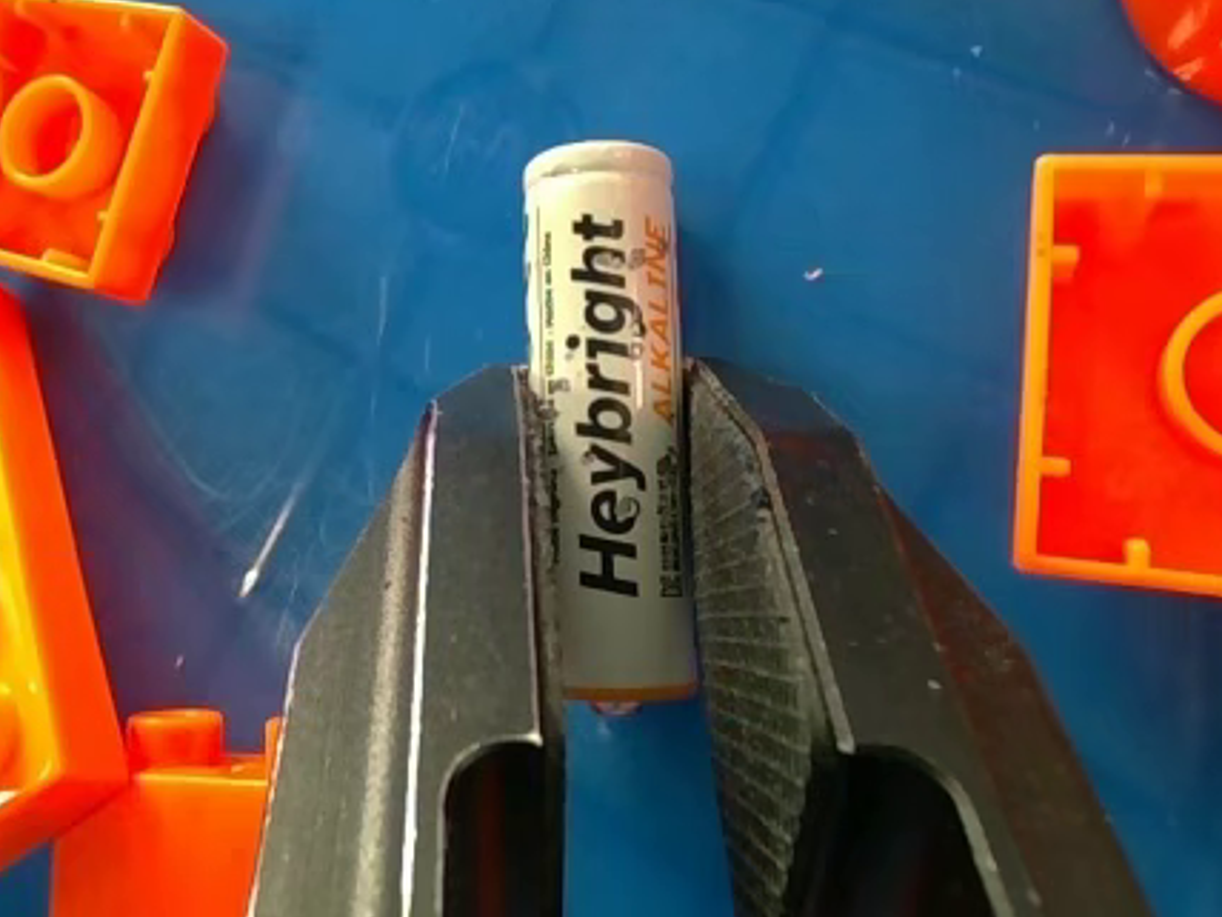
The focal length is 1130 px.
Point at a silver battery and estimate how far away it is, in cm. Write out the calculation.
Position in the image: (601, 452)
Edge pixels: (594, 144), (623, 706)
Size in pixels = sqrt((623 - 594)**2 + (706 - 144)**2) = 563 px
True size ~ 4.8 cm
Depth = focal length * true size / size in pixels = 1130 * 4.8 / 563 = 9.6 cm
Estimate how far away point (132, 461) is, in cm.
13.4
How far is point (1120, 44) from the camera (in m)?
0.105
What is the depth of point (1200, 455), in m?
0.088
